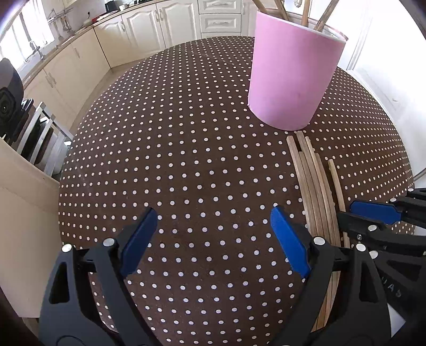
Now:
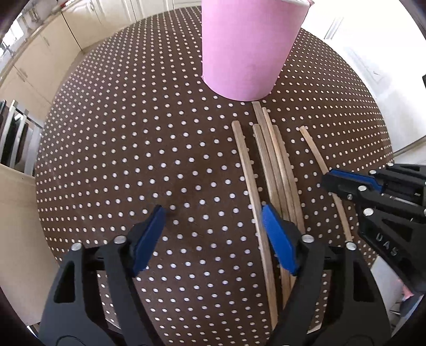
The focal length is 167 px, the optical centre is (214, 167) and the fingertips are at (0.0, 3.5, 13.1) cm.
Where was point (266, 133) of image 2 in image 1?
[309, 161]
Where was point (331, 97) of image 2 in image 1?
[359, 127]
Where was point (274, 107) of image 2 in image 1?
[313, 137]
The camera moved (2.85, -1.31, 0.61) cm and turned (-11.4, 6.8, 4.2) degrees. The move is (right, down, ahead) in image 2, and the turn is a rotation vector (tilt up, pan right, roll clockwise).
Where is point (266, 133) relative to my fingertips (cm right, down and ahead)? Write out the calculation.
In image 1: (309, 161)
Lens distortion: too large to triangulate
Estimated depth ≈ 15.3 cm
Right of the camera ≈ 4.9 cm
Down from the camera ≈ -3.3 cm
From the fingertips = (right, down, depth) - fingertips = (4.9, -3.3, 15.3) - (0.0, 3.5, 13.1) = (4.9, -6.8, 2.2) cm
Between the fingers? no
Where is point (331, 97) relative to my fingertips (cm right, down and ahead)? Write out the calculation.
In image 1: (359, 127)
Lens distortion: too large to triangulate
Estimated depth ≈ 18.5 cm
Right of the camera ≈ 17.2 cm
Down from the camera ≈ -10.4 cm
From the fingertips = (right, down, depth) - fingertips = (17.2, -10.4, 18.5) - (0.0, 3.5, 13.1) = (17.2, -13.9, 5.4) cm
Between the fingers? no
